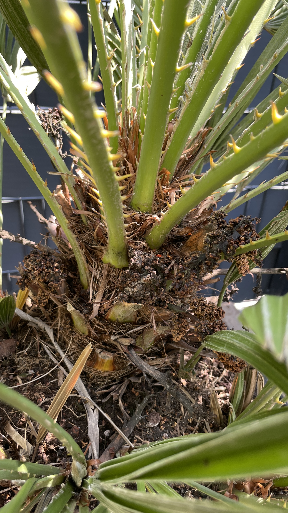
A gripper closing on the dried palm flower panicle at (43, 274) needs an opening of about 5.9 cm.
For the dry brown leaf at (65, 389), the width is 1.2 cm.
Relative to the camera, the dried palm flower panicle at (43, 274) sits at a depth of 37.0 cm.
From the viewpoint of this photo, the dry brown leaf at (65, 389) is 35.1 cm away.
